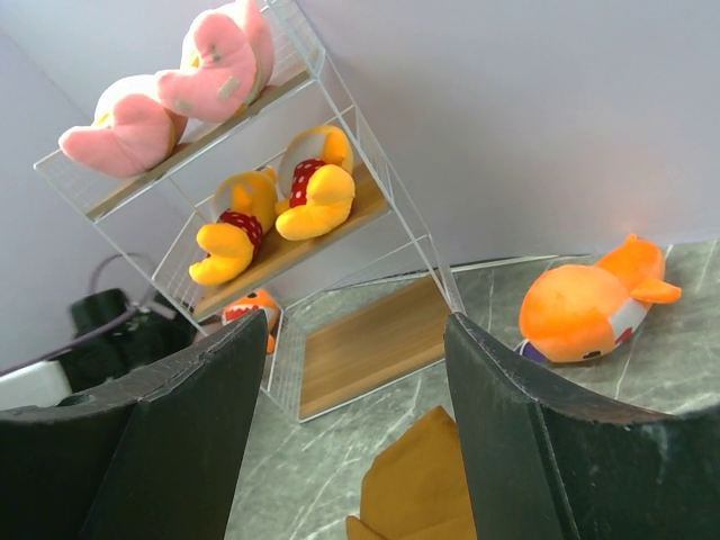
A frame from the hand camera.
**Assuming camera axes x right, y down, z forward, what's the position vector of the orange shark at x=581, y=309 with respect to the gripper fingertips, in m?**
(0.225, 0.025, 0.304)

